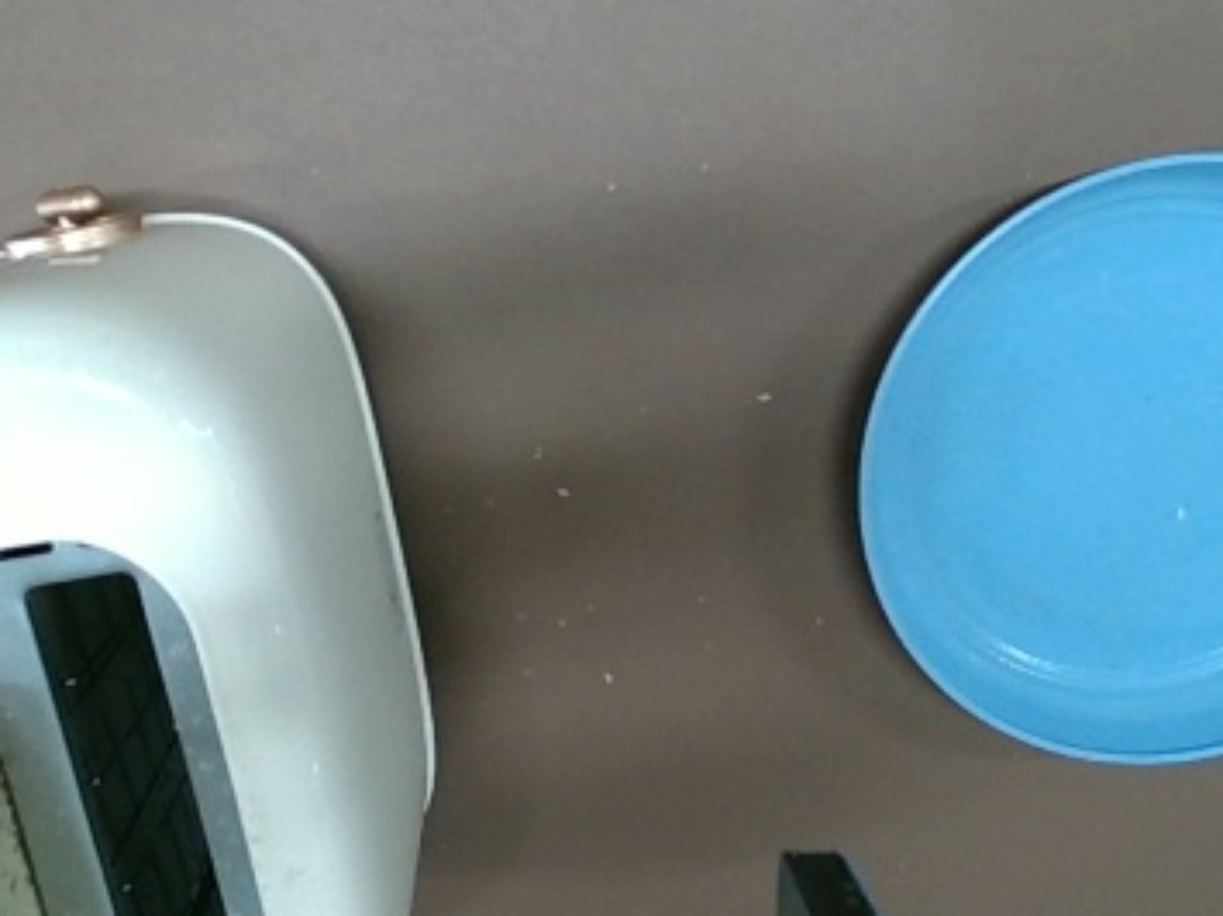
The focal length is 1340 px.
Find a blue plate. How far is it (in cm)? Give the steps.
Position in the image: (1183, 459)
Endpoints: (1179, 156), (1179, 762)
Apparent size = 762 - 156 = 606 px
Actual size ≈ 19.9 cm
Depth = focal length · actual size / apparent size = 1340 · 19.9 / 606 = 44.0 cm
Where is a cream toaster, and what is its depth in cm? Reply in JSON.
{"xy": [239, 470], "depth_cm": 28.2}
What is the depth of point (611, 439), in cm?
43.9
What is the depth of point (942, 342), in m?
0.419
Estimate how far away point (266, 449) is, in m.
0.292
